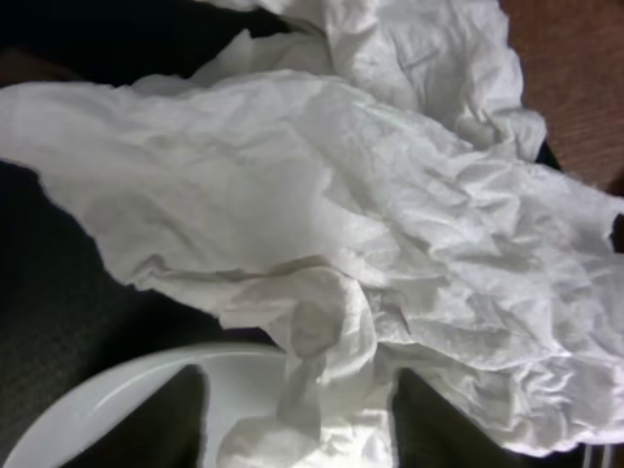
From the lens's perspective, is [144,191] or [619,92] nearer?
[144,191]

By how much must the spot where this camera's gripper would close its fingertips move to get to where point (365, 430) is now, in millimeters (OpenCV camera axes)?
(17, 12, 5)

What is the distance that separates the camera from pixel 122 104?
7.9 cm

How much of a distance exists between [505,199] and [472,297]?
21 mm

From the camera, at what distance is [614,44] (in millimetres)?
132

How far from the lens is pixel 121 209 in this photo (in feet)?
0.328

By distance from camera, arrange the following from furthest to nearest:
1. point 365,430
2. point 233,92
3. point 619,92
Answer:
point 619,92
point 365,430
point 233,92

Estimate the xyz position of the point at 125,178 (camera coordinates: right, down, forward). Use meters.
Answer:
(-0.041, -0.012, 0.092)

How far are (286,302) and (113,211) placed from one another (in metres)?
0.047

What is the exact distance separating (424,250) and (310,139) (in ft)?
0.105

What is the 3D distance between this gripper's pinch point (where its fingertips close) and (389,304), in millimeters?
29

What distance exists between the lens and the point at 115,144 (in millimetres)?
83

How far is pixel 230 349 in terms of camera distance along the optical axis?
0.444 feet

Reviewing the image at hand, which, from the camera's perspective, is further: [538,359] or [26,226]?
[26,226]

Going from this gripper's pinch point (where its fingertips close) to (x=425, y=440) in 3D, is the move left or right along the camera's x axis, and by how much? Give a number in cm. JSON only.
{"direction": "right", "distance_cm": 2.3}

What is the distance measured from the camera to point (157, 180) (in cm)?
9.1

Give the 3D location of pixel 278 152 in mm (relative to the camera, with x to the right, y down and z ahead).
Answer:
(-6, -16, 81)

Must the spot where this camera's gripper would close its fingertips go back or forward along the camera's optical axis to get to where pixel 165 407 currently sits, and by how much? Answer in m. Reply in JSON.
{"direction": "back", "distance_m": 0.024}

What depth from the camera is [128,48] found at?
0.127 meters

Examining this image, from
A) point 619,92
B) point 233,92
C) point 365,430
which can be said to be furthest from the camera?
point 619,92

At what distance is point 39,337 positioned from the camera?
0.484 ft

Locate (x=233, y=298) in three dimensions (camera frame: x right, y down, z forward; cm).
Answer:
(-1.9, 1.5, 10.1)

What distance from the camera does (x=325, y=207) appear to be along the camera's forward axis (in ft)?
0.273

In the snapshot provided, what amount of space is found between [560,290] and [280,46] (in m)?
0.088

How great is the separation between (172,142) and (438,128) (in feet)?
0.172

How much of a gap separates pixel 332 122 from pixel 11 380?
156 mm

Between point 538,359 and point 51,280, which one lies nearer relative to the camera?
point 538,359
